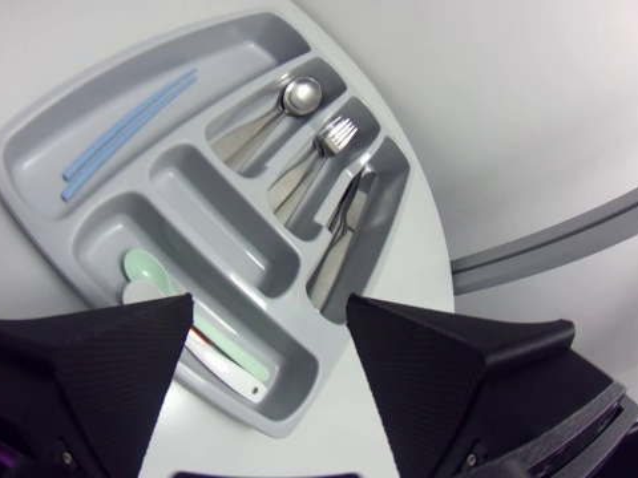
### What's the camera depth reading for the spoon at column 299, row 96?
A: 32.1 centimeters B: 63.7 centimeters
A: 32.1 centimeters

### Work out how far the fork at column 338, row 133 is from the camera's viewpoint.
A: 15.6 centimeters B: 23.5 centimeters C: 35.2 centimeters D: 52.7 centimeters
C: 35.2 centimeters

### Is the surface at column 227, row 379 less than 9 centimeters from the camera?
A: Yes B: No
B: No

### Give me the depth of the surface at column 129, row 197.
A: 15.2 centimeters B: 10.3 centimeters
A: 15.2 centimeters

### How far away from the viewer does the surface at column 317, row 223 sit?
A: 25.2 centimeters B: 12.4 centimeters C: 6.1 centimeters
A: 25.2 centimeters

